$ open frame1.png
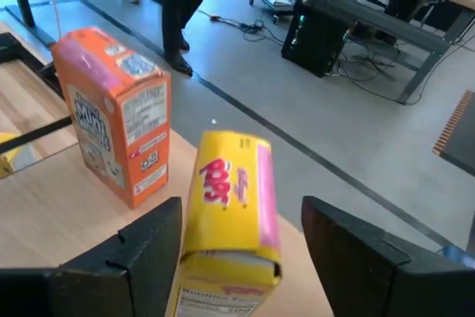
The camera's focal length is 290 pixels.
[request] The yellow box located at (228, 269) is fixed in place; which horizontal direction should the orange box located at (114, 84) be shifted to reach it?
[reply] Right
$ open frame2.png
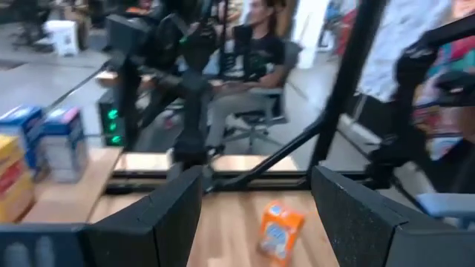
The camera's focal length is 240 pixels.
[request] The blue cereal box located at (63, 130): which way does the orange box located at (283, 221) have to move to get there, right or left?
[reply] Left
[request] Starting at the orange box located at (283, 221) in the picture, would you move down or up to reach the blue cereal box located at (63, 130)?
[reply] Up
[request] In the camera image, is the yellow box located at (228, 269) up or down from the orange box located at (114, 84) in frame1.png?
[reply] Down
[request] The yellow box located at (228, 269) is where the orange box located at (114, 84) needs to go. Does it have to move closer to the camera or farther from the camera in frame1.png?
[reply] Closer
